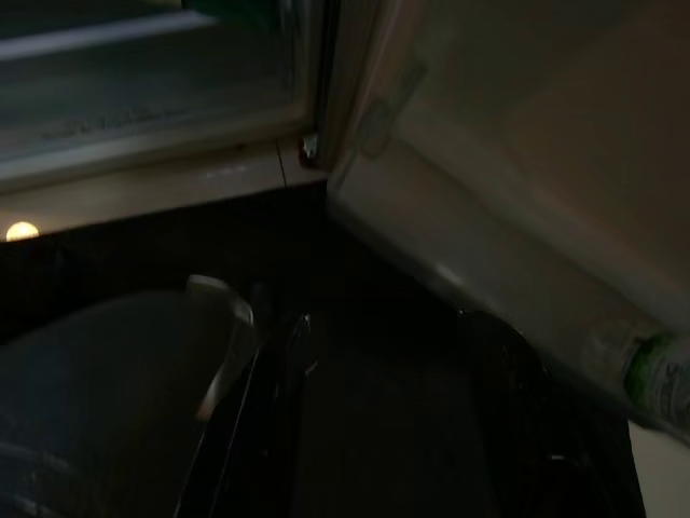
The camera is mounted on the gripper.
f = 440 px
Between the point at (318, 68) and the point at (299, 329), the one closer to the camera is the point at (299, 329).
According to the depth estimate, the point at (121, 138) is 61 centimeters from the camera.
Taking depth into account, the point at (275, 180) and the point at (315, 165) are 7 centimeters apart.
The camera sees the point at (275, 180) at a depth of 69 centimeters.
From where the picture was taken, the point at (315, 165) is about 68 centimeters away.
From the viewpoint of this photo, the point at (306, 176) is 70 centimeters away.
